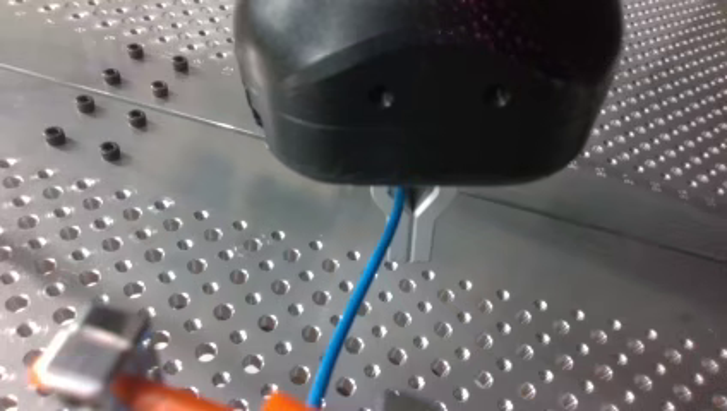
[request] If I'm looking through this camera, how far away is the spot at pixel (122, 201)? Roughly is fine.
[reply] approximately 0.26 m
[request] From this vantage point, how far off is the spot at pixel (338, 249)? Roughly is fine.
[reply] approximately 0.27 m
[request] Tell me whether the spot at pixel (60, 144) is closer to the camera than the spot at pixel (198, 338).
[reply] no
[request] Of the spot at pixel (263, 345) and the spot at pixel (153, 132), which sits deeper in the scene?
[reply] the spot at pixel (153, 132)
[request] Along the viewing direction, how far away is the spot at pixel (93, 89)? Roughly is fine.
[reply] approximately 0.31 m
